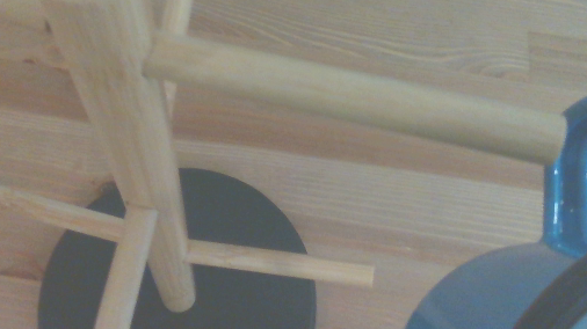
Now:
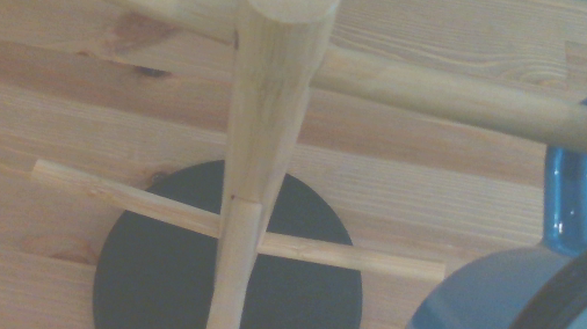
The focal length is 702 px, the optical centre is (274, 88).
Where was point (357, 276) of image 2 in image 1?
[310, 284]
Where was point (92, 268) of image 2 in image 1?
[38, 283]
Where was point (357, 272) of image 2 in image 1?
[311, 279]
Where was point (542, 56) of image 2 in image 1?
[504, 48]
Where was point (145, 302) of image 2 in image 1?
[90, 318]
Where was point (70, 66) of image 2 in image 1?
[17, 75]
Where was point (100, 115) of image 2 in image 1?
[48, 125]
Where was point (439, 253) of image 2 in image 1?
[396, 255]
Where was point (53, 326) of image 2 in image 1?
out of view
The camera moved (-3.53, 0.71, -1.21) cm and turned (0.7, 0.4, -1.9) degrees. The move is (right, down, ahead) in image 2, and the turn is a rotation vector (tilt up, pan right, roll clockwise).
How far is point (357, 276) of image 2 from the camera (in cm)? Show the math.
In image 1: (310, 284)
Lens distortion: small
Without the rotation = (310, 284) rotated by (-0.7, -0.4, 1.9) degrees = (299, 294)
Parallax in x = 299 - 357 = -58 px
Pixels from centre = 299 - 274 = 25 px
Depth = (focal length · move right - pixels from centre · move ahead) / parallax = (702 · (-3.53) - 25 · (-1.21)) / (-58) = (-2478.06 - (-30.25)) / (-58) = -2447.81 / (-58) = 42.2 cm
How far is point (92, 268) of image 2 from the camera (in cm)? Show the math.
In image 1: (38, 283)
Lens distortion: small
Without the rotation = (38, 283) rotated by (-0.7, -0.4, 1.9) degrees = (25, 285)
Parallax in x = 25 - 92 = -67 px
Pixels from centre = 25 - 274 = -249 px
Depth = (focal length · move right - pixels from centre · move ahead) / parallax = (702 · (-3.53) - (-249) · (-1.21)) / (-67) = (-2478.06 - 301.29) / (-67) = -2779.35 / (-67) = 41.5 cm
